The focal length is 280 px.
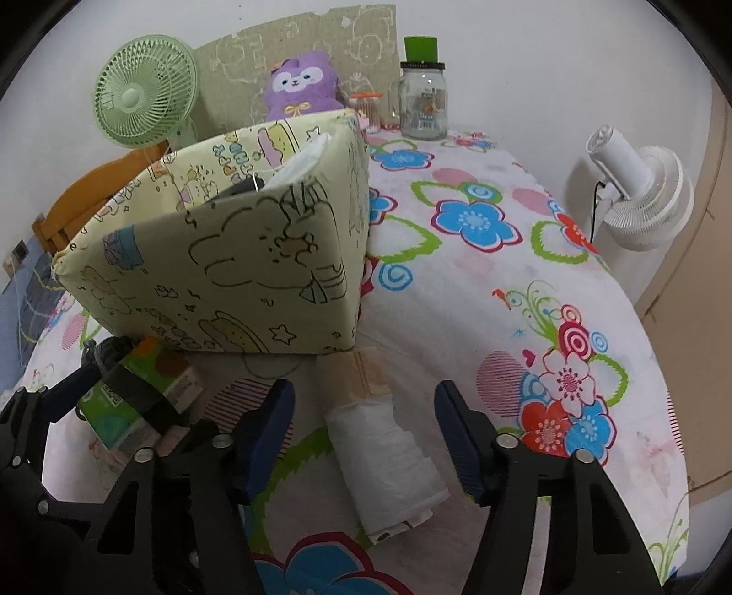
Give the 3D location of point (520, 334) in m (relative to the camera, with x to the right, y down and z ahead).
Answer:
(0.092, 0.012, 0.148)

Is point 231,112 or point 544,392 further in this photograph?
point 231,112

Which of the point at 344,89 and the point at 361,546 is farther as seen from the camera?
the point at 344,89

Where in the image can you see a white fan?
(641, 192)

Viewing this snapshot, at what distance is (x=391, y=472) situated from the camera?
0.313ft

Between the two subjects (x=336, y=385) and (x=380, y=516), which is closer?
(x=380, y=516)

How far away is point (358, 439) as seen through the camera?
4.28 inches

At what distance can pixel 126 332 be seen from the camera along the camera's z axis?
14.2 centimetres

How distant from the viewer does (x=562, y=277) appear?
0.570 feet

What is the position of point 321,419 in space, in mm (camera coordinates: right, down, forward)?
(-20, 52, 130)

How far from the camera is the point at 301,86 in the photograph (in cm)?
34.6

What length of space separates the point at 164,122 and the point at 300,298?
455 millimetres

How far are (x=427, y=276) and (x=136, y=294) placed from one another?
0.18 metres

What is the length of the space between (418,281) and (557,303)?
0.10 meters

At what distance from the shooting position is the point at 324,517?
9.9 cm

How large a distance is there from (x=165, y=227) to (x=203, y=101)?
0.62m

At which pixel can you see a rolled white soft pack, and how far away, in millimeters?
(389, 457), 100 millimeters

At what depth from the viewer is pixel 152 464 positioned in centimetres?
5.5

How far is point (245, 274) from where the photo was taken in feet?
0.33
